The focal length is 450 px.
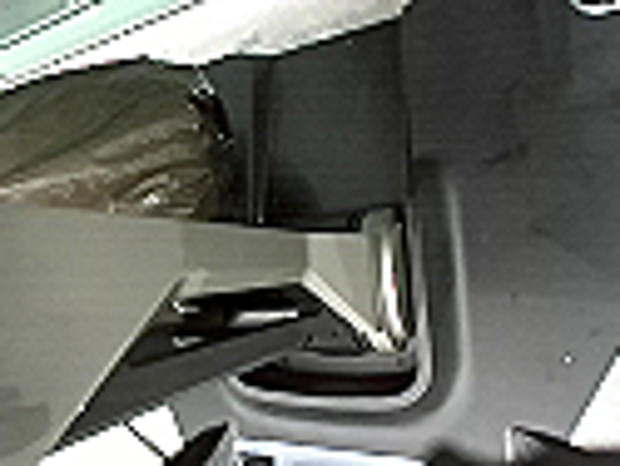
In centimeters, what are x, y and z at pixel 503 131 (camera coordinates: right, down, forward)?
(16.9, -8.9, 38.8)

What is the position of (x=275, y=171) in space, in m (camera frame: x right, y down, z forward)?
(-0.038, -0.068, 0.494)

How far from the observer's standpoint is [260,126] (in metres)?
0.509

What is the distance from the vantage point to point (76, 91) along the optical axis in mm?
361

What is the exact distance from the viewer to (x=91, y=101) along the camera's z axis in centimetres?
35.5

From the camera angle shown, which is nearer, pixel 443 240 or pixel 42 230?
pixel 42 230

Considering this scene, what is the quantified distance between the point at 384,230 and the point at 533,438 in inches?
9.84

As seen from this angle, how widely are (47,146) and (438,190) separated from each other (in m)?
0.317

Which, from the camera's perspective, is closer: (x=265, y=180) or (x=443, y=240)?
(x=443, y=240)

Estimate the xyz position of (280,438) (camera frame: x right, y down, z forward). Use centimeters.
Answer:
(-2.9, 20.1, 43.7)

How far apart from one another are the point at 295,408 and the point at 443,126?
0.980ft

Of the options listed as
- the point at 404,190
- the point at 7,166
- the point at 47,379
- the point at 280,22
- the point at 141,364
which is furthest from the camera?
the point at 280,22

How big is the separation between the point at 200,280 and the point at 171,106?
218 mm

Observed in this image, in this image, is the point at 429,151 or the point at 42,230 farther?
the point at 429,151

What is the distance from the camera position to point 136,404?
167mm

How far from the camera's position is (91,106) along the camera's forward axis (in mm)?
352

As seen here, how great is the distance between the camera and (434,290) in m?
0.384

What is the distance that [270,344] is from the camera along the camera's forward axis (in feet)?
0.823

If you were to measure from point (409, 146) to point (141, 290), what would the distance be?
1.045 ft

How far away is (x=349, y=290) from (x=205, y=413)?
0.280 meters

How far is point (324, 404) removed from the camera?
397 mm

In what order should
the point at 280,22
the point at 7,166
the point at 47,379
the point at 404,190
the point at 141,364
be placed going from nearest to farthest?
the point at 47,379 < the point at 141,364 < the point at 7,166 < the point at 404,190 < the point at 280,22

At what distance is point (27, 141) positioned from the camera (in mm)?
334
